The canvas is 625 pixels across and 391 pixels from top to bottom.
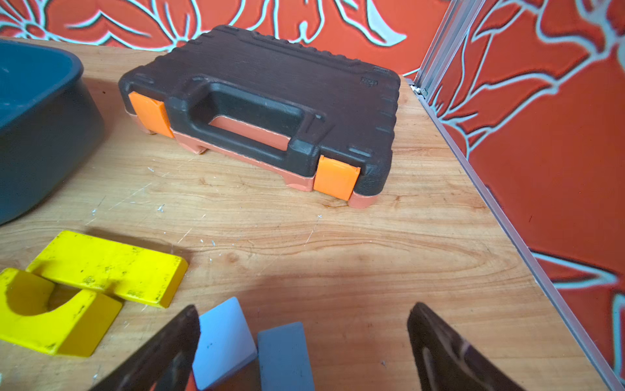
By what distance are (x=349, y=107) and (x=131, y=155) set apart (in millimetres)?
229

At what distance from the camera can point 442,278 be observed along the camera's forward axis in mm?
184

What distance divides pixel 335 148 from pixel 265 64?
145mm

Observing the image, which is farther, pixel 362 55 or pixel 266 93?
pixel 362 55

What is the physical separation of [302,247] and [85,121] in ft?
0.714

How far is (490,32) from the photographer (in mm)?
330

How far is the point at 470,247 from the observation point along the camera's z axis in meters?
0.205

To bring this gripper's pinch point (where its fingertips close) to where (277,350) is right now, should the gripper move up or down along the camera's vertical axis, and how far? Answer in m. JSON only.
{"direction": "down", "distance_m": 0.037}

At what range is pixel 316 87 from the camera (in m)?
0.235

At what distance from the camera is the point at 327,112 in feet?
0.684

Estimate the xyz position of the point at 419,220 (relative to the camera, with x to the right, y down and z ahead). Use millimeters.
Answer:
(112, 27, 218)

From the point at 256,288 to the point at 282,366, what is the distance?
0.052m

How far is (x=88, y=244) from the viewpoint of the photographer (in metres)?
0.155

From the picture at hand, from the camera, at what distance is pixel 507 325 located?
0.167 metres

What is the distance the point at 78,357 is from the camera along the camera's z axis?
0.131 m

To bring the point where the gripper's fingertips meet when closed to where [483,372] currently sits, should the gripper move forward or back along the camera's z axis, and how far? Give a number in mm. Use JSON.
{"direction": "back", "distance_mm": 33}

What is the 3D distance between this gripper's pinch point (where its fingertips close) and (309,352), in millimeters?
67

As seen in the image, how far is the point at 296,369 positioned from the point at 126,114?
0.311m

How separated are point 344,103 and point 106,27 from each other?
461mm

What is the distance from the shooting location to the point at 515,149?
0.953 feet

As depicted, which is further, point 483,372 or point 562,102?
point 562,102

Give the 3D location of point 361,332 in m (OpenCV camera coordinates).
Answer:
(0.039, 0.092, 0.153)

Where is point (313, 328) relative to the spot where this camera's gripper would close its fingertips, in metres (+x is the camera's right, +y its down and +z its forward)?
(0.004, 0.037, 0.056)

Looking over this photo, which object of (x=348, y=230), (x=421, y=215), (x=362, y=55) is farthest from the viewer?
(x=362, y=55)

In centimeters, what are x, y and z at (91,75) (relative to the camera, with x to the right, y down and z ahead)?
(-30.5, -15.3, 30.9)

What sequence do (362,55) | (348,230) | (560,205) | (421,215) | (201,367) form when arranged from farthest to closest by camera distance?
(362,55)
(560,205)
(421,215)
(348,230)
(201,367)

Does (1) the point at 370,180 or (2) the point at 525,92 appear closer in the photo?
(1) the point at 370,180
